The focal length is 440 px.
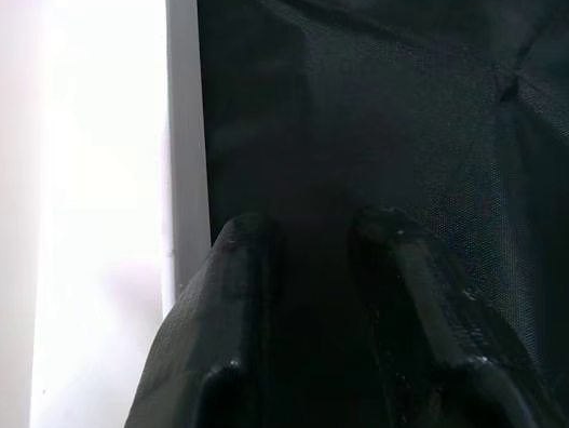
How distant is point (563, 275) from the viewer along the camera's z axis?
0.099 metres

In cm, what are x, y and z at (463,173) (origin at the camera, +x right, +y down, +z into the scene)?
(4.5, -1.0, 11.0)

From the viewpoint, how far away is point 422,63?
0.397 ft

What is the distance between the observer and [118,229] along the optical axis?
0.421 ft

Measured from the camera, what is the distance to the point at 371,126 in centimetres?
11.7

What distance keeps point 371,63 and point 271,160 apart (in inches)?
1.58

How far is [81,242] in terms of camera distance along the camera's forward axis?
0.430 ft

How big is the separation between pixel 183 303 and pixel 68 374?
69mm

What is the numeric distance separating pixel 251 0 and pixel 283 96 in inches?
1.49

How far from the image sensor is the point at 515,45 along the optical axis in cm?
11.9

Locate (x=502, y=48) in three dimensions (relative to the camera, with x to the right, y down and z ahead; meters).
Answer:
(0.060, -0.045, 0.119)

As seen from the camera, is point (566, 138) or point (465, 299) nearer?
point (465, 299)

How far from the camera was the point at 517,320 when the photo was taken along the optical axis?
0.320 feet

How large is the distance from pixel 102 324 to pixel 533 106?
12.8 centimetres

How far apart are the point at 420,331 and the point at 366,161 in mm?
60

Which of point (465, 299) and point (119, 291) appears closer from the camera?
point (465, 299)

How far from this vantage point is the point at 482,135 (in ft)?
0.367

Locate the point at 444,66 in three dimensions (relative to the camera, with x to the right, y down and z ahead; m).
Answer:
(0.044, -0.041, 0.120)

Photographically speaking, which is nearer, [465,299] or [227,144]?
[465,299]

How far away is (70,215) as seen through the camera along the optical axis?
0.446 ft

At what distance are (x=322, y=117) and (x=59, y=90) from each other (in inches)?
3.83
